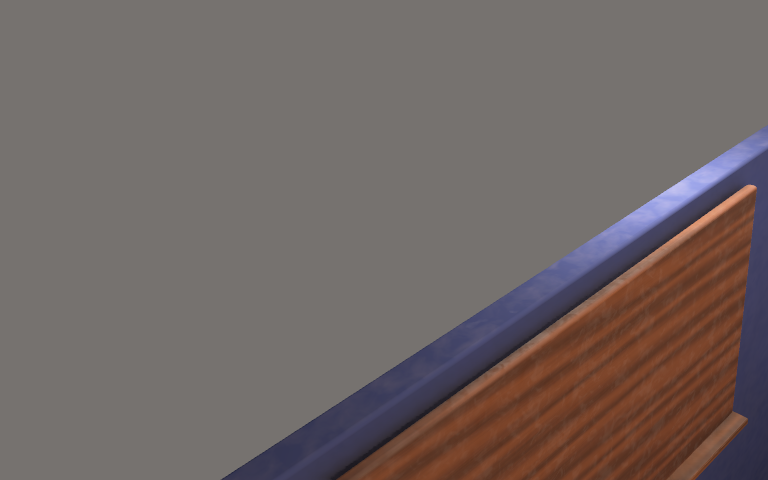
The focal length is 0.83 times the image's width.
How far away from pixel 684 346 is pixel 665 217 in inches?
15.26

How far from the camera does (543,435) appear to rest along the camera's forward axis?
138.3 cm

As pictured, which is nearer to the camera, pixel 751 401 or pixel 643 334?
pixel 643 334

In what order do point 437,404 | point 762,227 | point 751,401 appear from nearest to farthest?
point 437,404 → point 762,227 → point 751,401

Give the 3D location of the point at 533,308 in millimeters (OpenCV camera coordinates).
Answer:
(305, 140, 1311)

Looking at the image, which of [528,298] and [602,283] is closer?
[528,298]

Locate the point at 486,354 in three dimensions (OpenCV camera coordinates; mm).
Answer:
(200, 224, 1257)

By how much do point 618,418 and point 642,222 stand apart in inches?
19.06

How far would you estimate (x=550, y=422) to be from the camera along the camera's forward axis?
1.39 metres

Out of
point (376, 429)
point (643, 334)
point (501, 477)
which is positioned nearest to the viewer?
point (376, 429)

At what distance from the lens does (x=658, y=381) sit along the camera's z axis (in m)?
1.66

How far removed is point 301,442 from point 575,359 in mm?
628

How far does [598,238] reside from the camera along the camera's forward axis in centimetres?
149.7

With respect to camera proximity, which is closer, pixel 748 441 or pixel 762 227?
pixel 762 227

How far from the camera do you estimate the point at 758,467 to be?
255.6cm

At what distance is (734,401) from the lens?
2.18 metres

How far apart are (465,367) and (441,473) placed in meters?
0.20

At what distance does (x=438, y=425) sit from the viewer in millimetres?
1151

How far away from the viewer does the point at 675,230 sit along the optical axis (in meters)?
1.58

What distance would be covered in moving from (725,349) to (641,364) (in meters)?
0.47

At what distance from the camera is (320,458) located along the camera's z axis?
1.06 metres

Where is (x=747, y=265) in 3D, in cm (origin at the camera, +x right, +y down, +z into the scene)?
(101.7, 7.1, 179.7)

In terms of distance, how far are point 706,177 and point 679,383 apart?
1.828 feet
